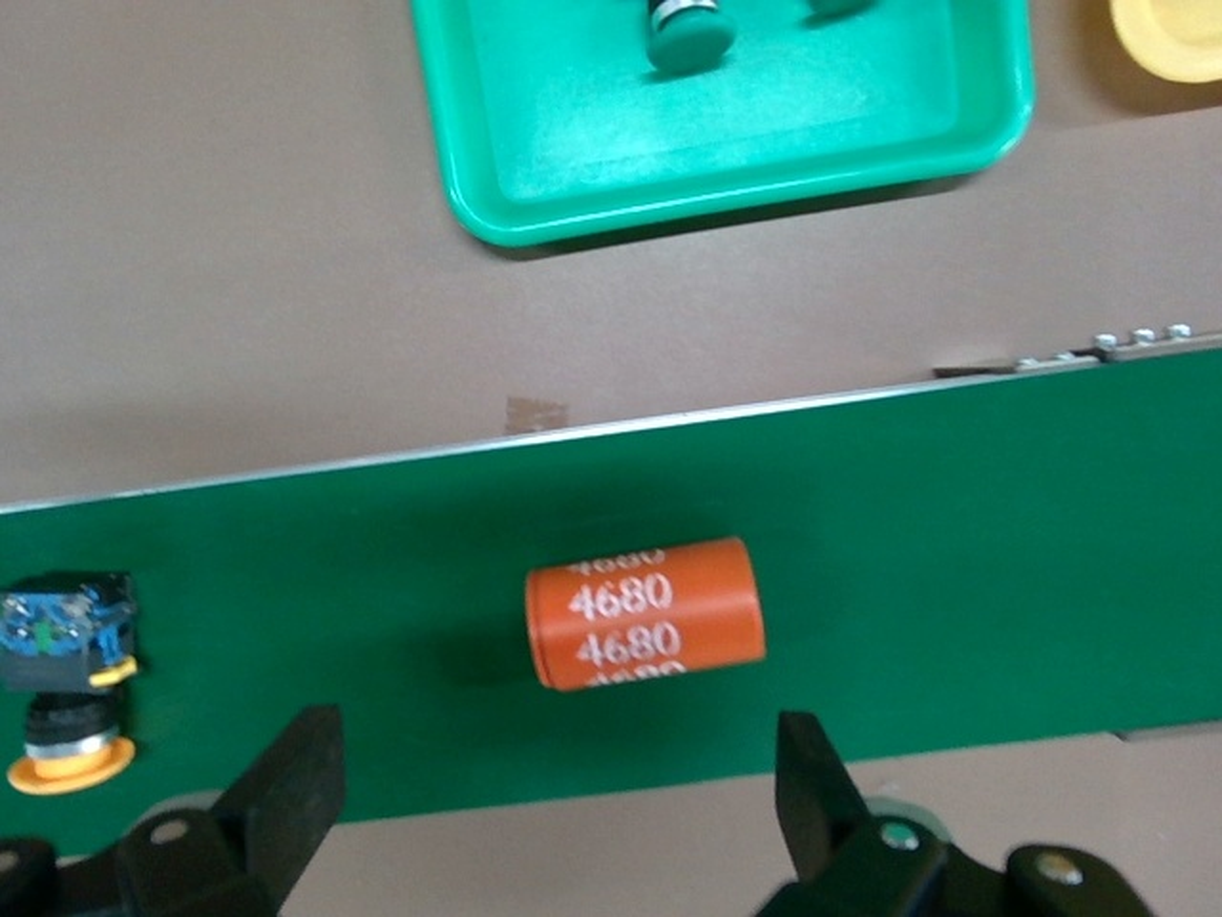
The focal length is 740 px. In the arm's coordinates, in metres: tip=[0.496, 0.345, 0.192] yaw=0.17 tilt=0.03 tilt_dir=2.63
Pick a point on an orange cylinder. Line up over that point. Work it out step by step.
Orange cylinder: at (646, 612)
Spot straight below the gripper: (585, 625)
Error right in the picture: about 0.020 m
Error up in the picture: about 0.004 m
Picture right, in the arm's axes = (cos(yaw), sin(yaw)) = (cos(0.17), sin(0.17)) = (0.986, 0.169)
Picture up, in the arm's axes = (-sin(yaw), cos(yaw)) = (-0.169, 0.986)
Move = error right * picture right + error up * picture up = 0.020 * (0.986, 0.169) + 0.004 * (-0.169, 0.986) = (0.019, 0.007) m
Goal = tip + move = (0.496, 0.345) + (0.019, 0.007) = (0.515, 0.352) m
Distance to move = sqrt(0.019^2 + 0.007^2) = 0.02025 m
Lined up before moving (within 0.02 m)? 0.02025 >= 0.02, so no
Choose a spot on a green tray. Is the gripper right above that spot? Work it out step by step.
Green tray: at (764, 163)
Spot straight below the gripper: (585, 625)
Error right in the picture: about 0.078 m
Error up in the picture: about 0.176 m
Picture right, in the arm's axes = (cos(yaw), sin(yaw)) = (cos(0.17), sin(0.17)) = (0.986, 0.169)
Picture up, in the arm's axes = (-sin(yaw), cos(yaw)) = (-0.169, 0.986)
Move = error right * picture right + error up * picture up = 0.078 * (0.986, 0.169) + 0.176 * (-0.169, 0.986) = (0.047, 0.187) m
Goal = tip + move = (0.496, 0.345) + (0.047, 0.187) = (0.543, 0.532) m
Distance to move = sqrt(0.047^2 + 0.187^2) = 0.193 m
Lined up (within 0.02 m)? 0.193 >= 0.02, so no
